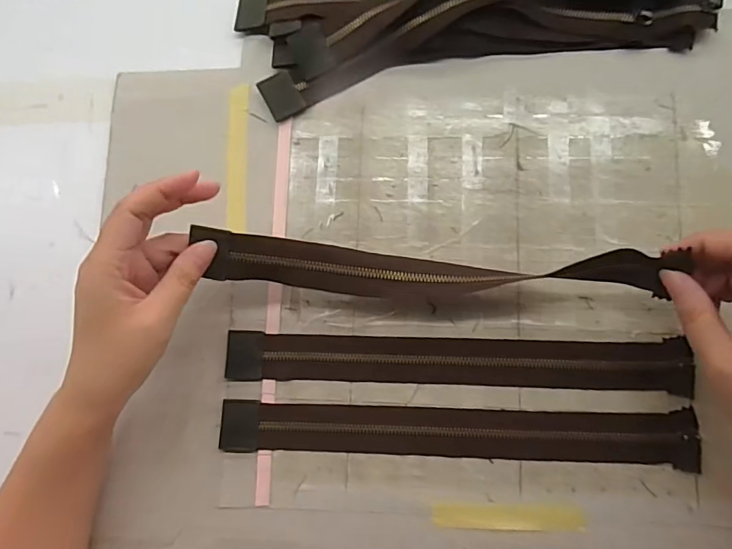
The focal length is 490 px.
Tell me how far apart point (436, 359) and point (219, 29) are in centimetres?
31.6

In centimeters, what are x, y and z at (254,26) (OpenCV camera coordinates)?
(-8.9, -19.9, 39.6)

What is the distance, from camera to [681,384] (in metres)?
0.333

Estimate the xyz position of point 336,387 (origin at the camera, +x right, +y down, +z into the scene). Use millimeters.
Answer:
(-21, 82, 356)

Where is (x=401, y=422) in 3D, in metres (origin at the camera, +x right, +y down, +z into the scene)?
(0.025, 0.104, 0.349)

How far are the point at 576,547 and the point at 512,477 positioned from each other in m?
0.058

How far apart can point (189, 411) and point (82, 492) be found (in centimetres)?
8.0

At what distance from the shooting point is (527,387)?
0.345m

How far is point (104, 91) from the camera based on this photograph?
0.404 m

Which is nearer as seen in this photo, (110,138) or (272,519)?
(272,519)

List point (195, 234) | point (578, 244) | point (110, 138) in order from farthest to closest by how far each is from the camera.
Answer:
point (110, 138)
point (578, 244)
point (195, 234)

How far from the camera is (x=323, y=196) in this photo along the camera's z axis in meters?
0.379

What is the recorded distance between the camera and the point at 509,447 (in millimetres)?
339

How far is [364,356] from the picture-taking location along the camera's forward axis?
35.8 centimetres

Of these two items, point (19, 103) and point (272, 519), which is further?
point (19, 103)

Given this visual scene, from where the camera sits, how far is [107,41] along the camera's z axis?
41.1cm

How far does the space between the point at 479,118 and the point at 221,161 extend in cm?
20.2

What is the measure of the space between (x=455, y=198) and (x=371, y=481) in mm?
212

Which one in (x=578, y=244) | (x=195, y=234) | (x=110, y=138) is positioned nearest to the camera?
(x=195, y=234)

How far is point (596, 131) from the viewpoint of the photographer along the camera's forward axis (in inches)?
14.36

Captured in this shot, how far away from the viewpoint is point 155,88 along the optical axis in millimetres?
405

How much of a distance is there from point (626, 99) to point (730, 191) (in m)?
0.098
